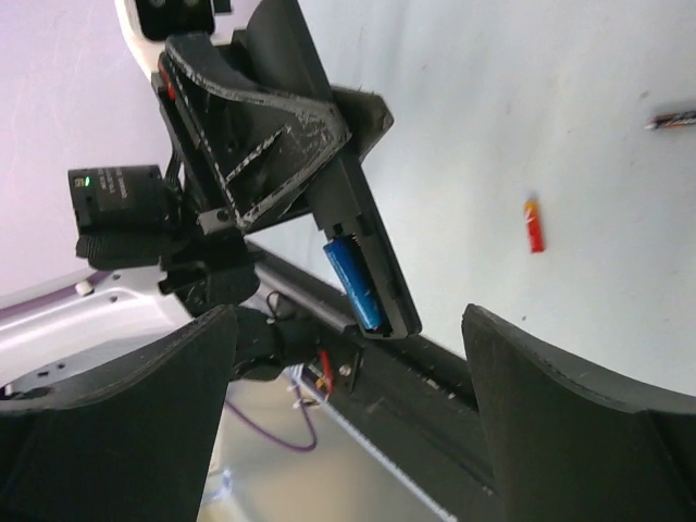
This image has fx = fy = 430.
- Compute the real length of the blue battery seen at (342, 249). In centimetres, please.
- Tip to tip, the blue battery seen at (342, 249) measures about 4.3 cm.
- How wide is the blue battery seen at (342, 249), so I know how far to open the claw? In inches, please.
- A grasp on the blue battery seen at (342, 249) requires a jaw opening of about 0.5 in.
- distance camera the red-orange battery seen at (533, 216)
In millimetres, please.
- Measured from the camera, the red-orange battery seen at (533, 216) is 351 mm away.
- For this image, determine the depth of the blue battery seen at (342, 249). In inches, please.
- The camera sees the blue battery seen at (342, 249) at a depth of 7.3 in.
